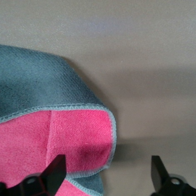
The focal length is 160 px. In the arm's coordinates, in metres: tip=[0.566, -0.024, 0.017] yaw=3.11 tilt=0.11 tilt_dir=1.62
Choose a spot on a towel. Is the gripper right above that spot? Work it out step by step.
Towel: at (36, 129)
Spot straight below the gripper: (110, 155)
Offset right in the picture ≈ -0.080 m
Offset up in the picture ≈ 0.027 m
Picture right, in the arm's axes = (cos(yaw), sin(yaw)) = (cos(3.11), sin(3.11)) = (-1.000, 0.032)
Picture up, in the arm's axes = (-sin(yaw), cos(yaw)) = (-0.032, -1.000)
Move = offset right × picture right + offset up × picture up = -0.080 × (-1.000, 0.032) + 0.027 × (-0.032, -1.000) = (0.079, -0.030) m
Goal = tip + move = (0.566, -0.024) + (0.079, -0.030) = (0.645, -0.054) m
Length of the move = √(0.079² + (-0.030)²) = 0.085 m
Lined up (within 0.02 m)? 0.085 ≥ 0.02, so no
